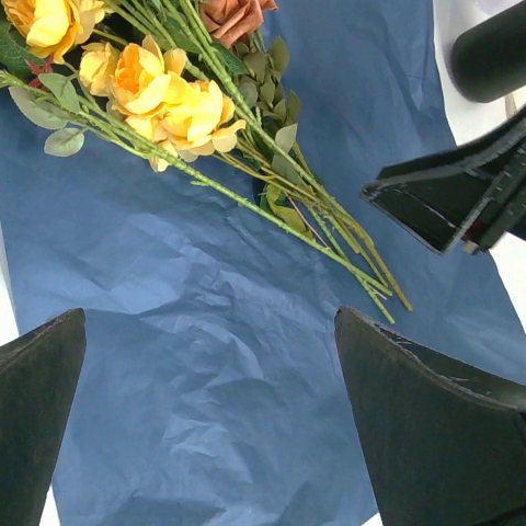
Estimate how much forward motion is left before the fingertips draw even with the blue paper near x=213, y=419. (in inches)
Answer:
1.5 in or so.
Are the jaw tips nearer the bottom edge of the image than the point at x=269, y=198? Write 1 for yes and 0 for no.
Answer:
1.
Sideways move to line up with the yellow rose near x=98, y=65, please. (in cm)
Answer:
It comes to 7.6 cm to the left.
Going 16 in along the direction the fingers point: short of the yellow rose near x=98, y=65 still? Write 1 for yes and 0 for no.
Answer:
0
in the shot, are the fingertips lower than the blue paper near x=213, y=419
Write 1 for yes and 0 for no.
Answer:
0.
